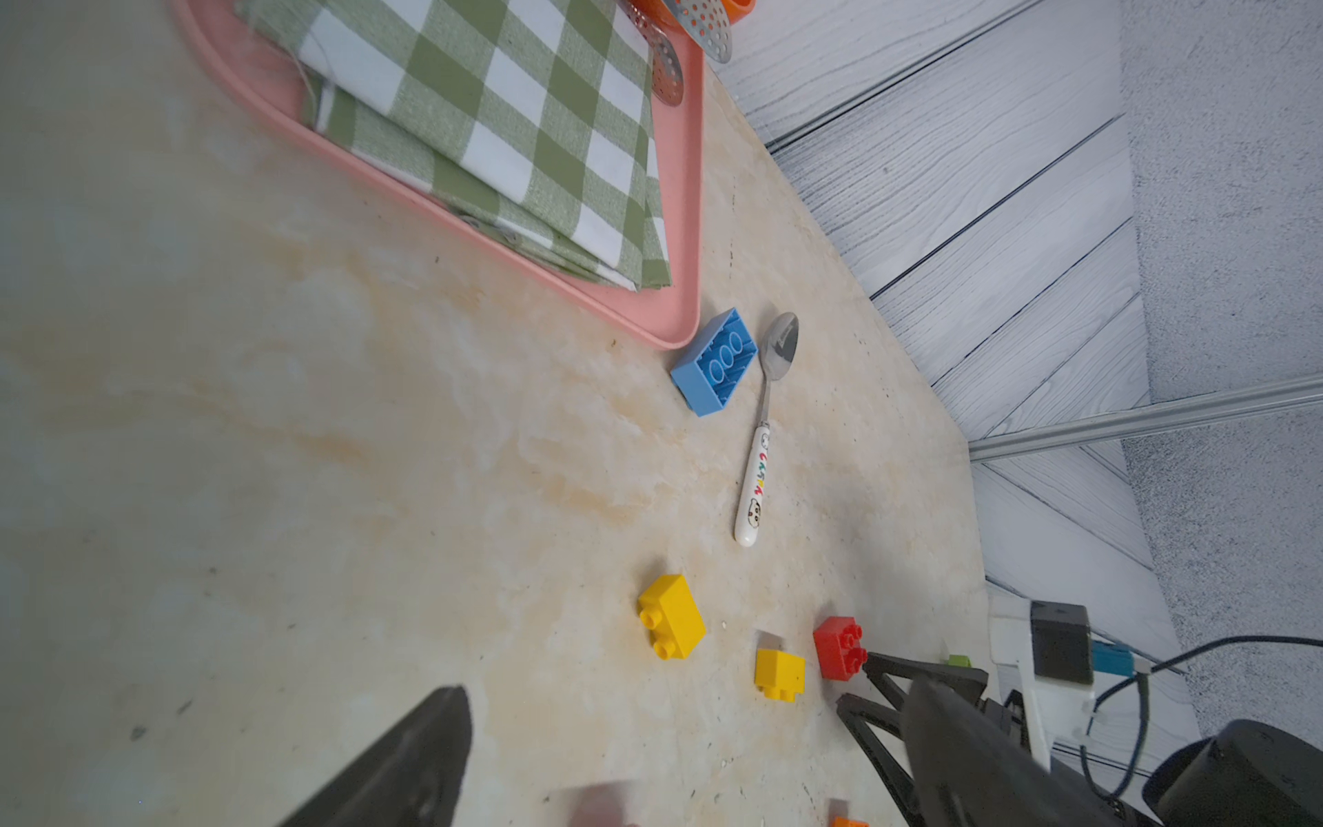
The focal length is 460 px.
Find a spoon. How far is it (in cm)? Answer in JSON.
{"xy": [783, 334], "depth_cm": 36.0}
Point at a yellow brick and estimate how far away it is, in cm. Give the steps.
Position in the image: (668, 613)
Edge pixels: (647, 628), (696, 608)
Apparent size = √((696 − 647)² + (628 − 608)²) = 53 px
Real size ≈ 2.6 cm
Depth = focal length × real size / apparent size = 460 × 2.6 / 53 = 22.6 cm
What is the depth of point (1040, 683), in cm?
23.8
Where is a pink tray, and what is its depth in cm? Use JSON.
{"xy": [250, 67], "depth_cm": 14.4}
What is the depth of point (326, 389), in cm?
14.7
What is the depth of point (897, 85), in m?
0.42
